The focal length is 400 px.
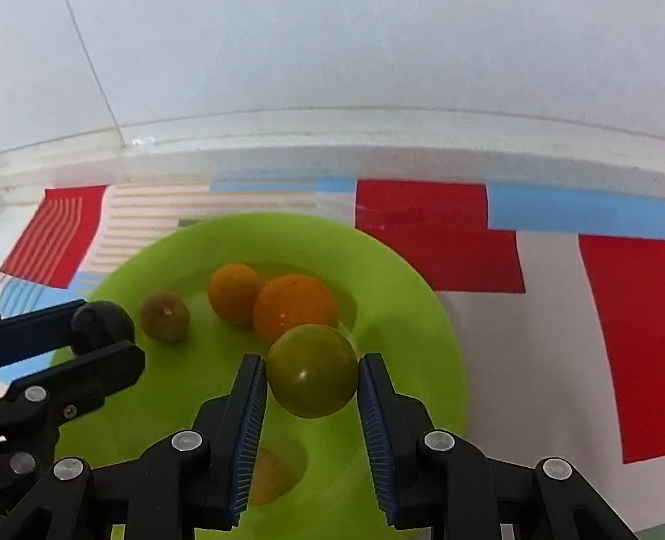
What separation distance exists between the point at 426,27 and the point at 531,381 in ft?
0.646

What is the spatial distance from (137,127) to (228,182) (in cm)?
9.0

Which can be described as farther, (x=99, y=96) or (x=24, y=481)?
(x=99, y=96)

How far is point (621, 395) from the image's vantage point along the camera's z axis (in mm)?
164

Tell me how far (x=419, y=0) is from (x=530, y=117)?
0.103 m

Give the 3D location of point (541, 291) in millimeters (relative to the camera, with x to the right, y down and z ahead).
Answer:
(122, 13, 211)

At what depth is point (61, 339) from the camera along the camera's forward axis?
13.2 centimetres

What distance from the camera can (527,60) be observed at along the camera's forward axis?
19.3 centimetres

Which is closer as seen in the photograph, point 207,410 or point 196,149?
point 207,410

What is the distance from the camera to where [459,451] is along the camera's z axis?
71mm

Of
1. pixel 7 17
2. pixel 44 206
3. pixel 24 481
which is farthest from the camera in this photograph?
pixel 44 206

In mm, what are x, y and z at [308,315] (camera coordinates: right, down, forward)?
(-10, 20, 174)

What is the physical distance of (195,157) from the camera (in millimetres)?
268

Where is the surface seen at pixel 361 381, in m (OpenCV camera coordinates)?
(0.008, 0.030, 0.104)

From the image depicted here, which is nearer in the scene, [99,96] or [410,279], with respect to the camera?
[410,279]

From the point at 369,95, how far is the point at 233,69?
8.8 centimetres

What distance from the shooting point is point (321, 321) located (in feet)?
0.574

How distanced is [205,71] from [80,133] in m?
0.139

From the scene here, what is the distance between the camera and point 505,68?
7.90 inches

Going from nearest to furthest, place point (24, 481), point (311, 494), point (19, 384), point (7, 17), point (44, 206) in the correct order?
point (24, 481)
point (19, 384)
point (311, 494)
point (7, 17)
point (44, 206)

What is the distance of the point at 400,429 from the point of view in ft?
0.259

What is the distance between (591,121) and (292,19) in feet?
0.660

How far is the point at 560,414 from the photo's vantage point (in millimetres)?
165
